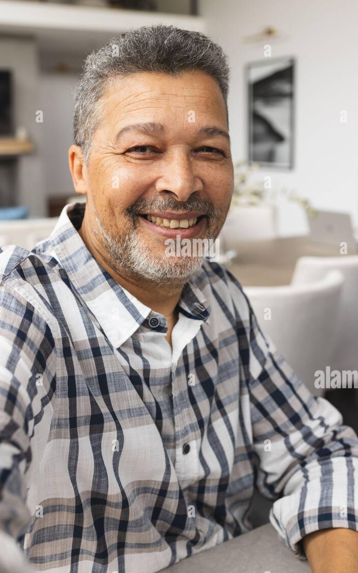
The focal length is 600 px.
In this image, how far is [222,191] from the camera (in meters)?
0.91

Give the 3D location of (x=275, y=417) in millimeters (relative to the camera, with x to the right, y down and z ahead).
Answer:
(169, 230, 1046)

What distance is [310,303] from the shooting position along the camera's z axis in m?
1.90

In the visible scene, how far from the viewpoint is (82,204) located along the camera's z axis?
3.37 feet

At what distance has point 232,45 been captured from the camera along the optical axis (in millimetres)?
6844

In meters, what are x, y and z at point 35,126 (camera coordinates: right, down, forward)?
(-1.80, -2.00, 7.44)

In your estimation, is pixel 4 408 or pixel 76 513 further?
pixel 76 513

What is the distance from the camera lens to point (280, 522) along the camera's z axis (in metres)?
0.90

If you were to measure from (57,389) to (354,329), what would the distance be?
6.31ft

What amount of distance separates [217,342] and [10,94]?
691cm

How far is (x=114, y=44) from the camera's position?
84 cm

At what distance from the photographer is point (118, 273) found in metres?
0.92

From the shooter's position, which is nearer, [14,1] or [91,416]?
[91,416]

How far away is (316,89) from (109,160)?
5.32 meters

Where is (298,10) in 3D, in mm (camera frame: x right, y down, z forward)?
(1172, -2698, 5736)

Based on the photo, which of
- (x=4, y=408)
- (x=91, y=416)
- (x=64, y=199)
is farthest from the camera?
(x=64, y=199)

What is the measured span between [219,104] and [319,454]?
60 cm

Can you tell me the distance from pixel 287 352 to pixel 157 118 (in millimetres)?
1267

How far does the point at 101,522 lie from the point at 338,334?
1.81 metres

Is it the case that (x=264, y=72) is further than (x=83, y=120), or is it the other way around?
(x=264, y=72)

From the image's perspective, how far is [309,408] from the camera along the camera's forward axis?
107 centimetres

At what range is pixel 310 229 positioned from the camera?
11.3ft

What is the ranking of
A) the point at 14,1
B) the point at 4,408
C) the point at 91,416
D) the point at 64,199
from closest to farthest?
the point at 4,408, the point at 91,416, the point at 14,1, the point at 64,199
